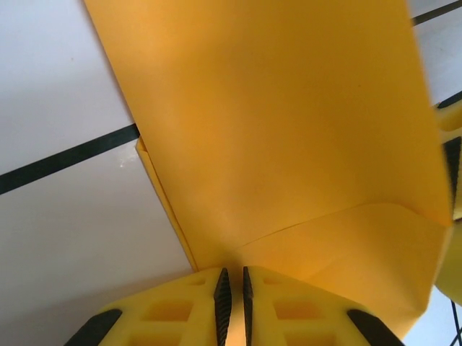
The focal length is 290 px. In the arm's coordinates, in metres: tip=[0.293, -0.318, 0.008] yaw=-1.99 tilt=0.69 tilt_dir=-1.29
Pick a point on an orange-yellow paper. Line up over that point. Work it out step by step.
Orange-yellow paper: pixel (291, 151)
Going straight down, the gripper lands at: (233, 278)
Gap right in the picture ~ 0.023 m
Gap up in the picture ~ 0.042 m
Picture right, in the arm's axes = (cos(yaw), sin(yaw)) = (cos(-1.99), sin(-1.99)) = (-0.407, -0.913)
Picture up, in the arm's axes = (-sin(yaw), cos(yaw)) = (0.913, -0.407)
Move = gap right * picture right + gap up * picture up = 0.023 * (-0.407, -0.913) + 0.042 * (0.913, -0.407) = (0.029, -0.038) m
Target = tip + move = (0.293, -0.318) + (0.029, -0.038) = (0.322, -0.356) m
Distance to move = sqrt(0.029**2 + (-0.038)**2) = 0.048 m
Already lined up (within 0.02 m)? 0.048 >= 0.02, so no
